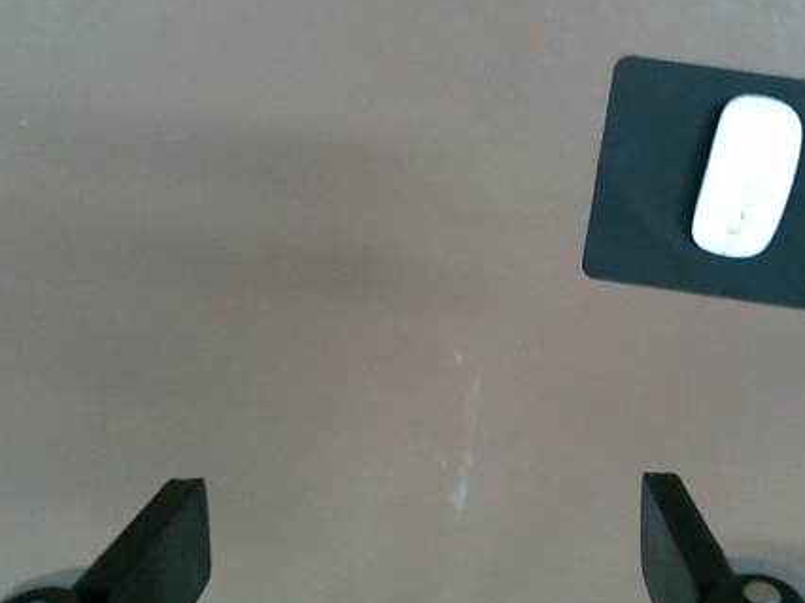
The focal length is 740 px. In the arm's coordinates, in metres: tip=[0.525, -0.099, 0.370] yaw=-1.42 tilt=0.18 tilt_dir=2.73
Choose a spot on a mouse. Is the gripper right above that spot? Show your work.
Mouse: at (747, 184)
Spot straight below the gripper: (509, 174)
Offset right in the image ≈ 0.162 m
Offset up in the image ≈ -0.002 m
Image right, in the arm's axes = (cos(yaw), sin(yaw)) = (cos(-1.42), sin(-1.42)) = (0.150, -0.989)
Image up, in the arm's axes = (-sin(yaw), cos(yaw)) = (0.989, 0.150)
Move = offset right * image right + offset up * image up = 0.162 * (0.150, -0.989) + (-0.002) * (0.989, 0.150) = (0.022, -0.161) m
Goal = tip + move = (0.525, -0.099) + (0.022, -0.161) = (0.547, -0.260) m
Length of the move = sqrt(0.022^2 + (-0.161)^2) = 0.162 m
Lined up (within 0.02 m)? 0.162 >= 0.02, so no
